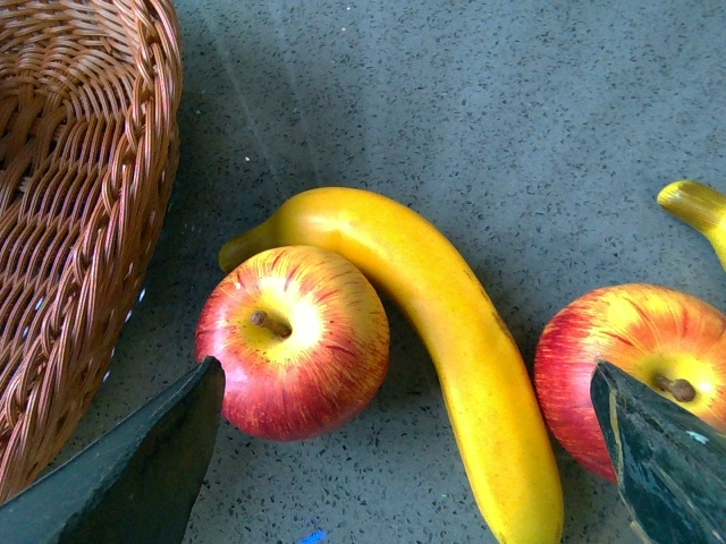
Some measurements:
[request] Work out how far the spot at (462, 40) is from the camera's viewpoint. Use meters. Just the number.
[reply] 0.262
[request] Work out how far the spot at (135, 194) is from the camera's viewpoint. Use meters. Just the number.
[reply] 0.160
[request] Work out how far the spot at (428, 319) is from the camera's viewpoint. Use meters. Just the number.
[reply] 0.182
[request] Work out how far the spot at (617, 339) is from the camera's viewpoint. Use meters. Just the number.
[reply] 0.150
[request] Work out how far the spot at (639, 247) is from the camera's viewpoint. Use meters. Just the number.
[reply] 0.222
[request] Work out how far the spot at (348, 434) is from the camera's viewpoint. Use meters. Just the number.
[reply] 0.206
